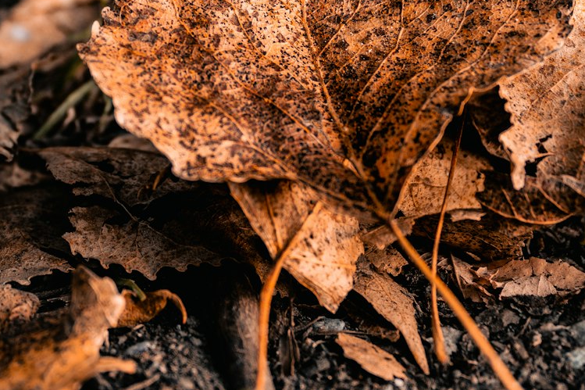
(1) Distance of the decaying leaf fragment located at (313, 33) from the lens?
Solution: About 0.169 m
